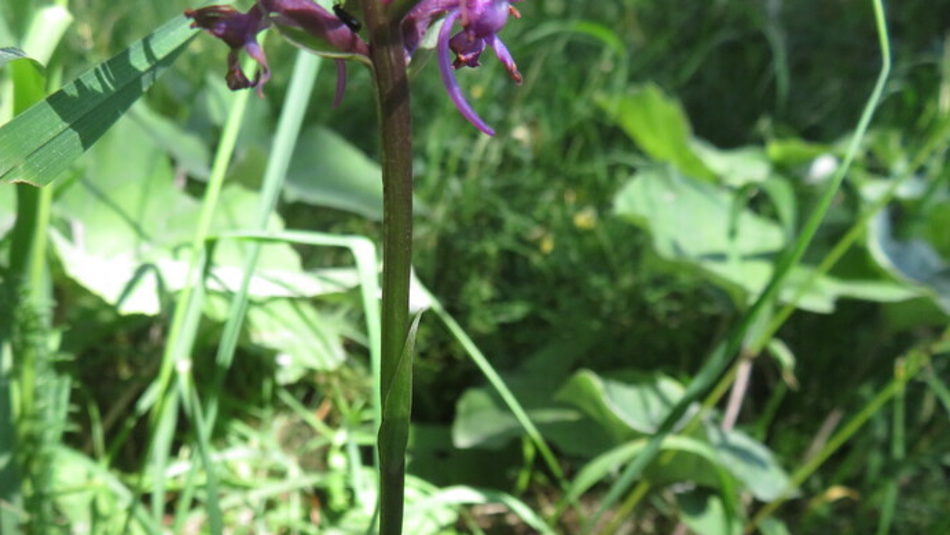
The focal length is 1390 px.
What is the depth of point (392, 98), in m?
0.30
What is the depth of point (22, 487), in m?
0.46
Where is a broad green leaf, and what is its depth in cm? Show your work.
Position in the image: (694, 217)
Endpoints: (619, 191), (780, 248)
Span in pixels = √((780 − 619)² + (248 − 191)²) = 171 px
Actual span ≈ 7.0 cm
Distance = focal length × actual span / span in pixels = 1390 × 7.0 / 171 = 56.9 cm
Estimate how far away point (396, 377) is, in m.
0.30
